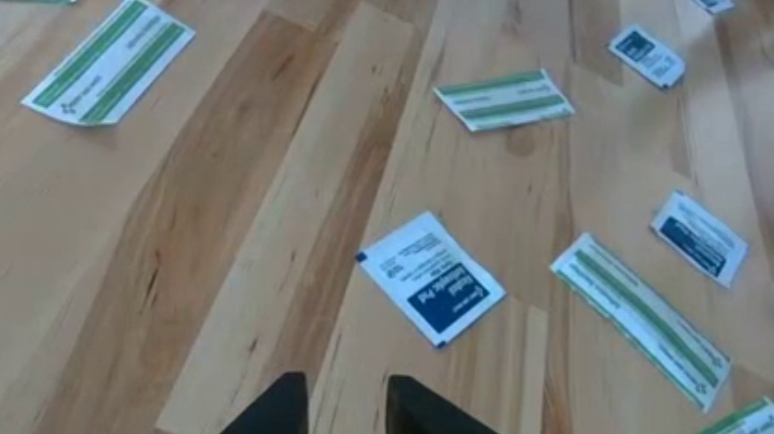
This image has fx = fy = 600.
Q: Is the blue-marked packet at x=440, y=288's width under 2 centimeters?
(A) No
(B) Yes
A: A
